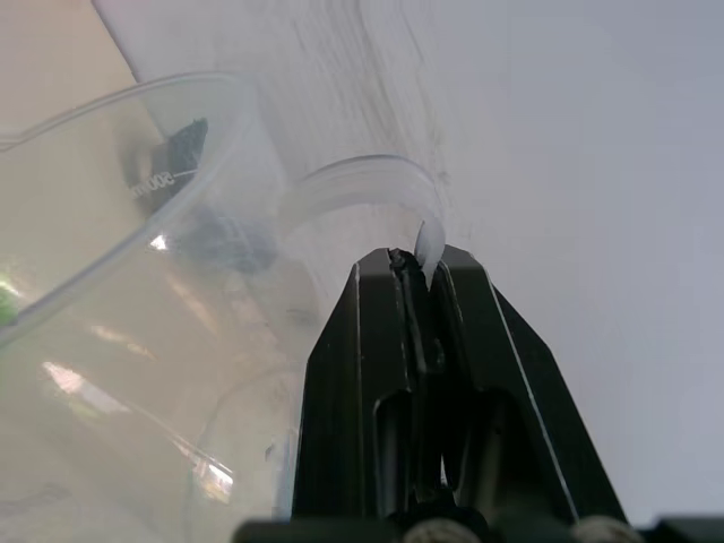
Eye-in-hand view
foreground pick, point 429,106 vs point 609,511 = point 609,511
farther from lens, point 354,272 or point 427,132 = point 427,132
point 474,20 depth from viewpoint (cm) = 43
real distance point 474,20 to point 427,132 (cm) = 12
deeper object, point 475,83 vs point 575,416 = point 475,83
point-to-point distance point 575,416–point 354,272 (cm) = 4
